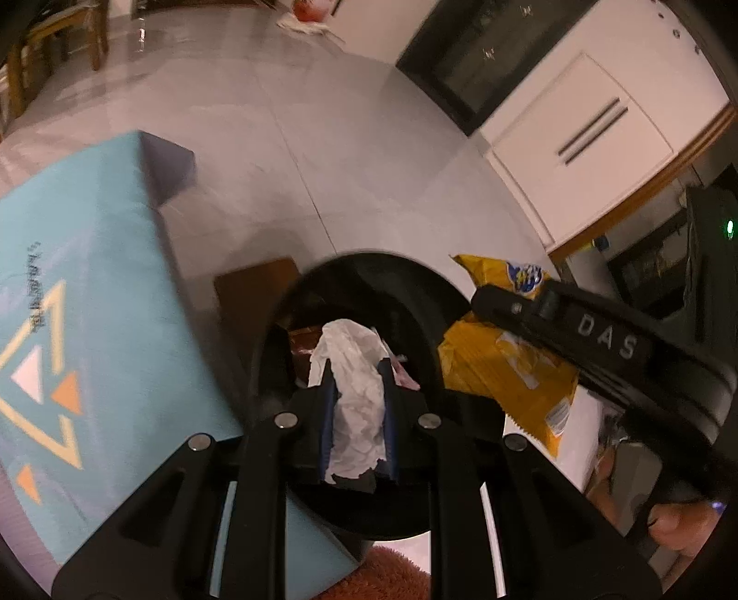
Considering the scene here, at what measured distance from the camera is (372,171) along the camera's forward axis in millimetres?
840

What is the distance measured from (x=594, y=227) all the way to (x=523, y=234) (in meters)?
0.380

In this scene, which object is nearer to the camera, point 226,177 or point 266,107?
point 226,177

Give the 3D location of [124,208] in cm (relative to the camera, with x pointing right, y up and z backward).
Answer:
(-20.5, 7.8, -17.5)

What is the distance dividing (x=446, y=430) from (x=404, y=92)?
1802 millimetres

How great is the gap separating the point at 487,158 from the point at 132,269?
165.7 cm

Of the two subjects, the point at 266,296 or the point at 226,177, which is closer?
the point at 266,296

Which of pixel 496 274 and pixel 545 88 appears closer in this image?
pixel 496 274

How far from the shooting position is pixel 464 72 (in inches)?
55.70

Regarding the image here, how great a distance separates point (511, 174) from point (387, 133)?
2.417 feet

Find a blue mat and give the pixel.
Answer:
(83, 300)

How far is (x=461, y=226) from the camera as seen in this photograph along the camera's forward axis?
3.037ft

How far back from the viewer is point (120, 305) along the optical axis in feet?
0.497

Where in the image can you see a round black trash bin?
(415, 295)

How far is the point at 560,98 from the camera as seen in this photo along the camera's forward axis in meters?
0.839

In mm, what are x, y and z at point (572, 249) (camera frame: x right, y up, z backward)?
(1037, 235, -1076)

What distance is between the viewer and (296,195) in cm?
67.2

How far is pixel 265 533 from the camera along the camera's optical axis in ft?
0.125

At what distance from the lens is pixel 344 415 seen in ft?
0.302

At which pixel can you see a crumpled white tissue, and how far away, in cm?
(355, 387), 10.1 cm
